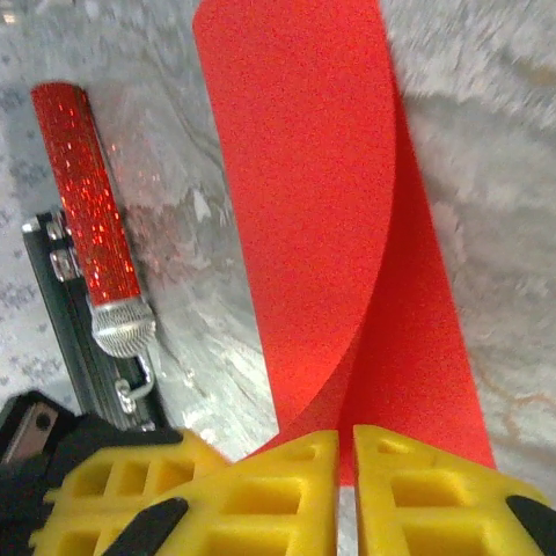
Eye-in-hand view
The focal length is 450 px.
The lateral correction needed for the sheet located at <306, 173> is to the left.
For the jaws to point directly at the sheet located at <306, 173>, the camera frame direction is up.
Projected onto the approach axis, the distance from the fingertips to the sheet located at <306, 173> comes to three inches.
